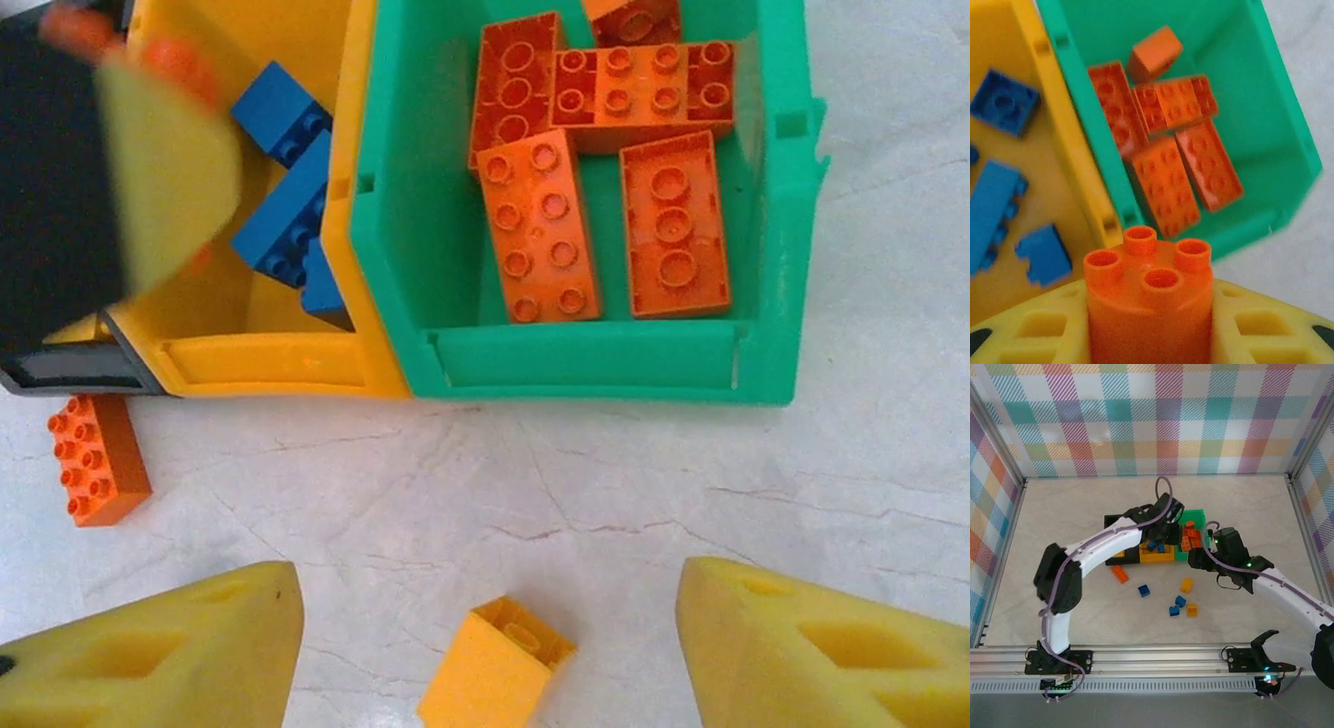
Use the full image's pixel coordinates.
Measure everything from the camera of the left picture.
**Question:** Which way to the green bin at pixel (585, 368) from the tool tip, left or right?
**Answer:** Right.

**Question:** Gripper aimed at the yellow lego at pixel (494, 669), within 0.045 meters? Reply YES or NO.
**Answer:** NO.

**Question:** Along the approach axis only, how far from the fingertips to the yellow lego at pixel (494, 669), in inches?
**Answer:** 2.1 inches.

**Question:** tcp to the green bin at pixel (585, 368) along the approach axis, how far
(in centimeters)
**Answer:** 9.5 centimeters.

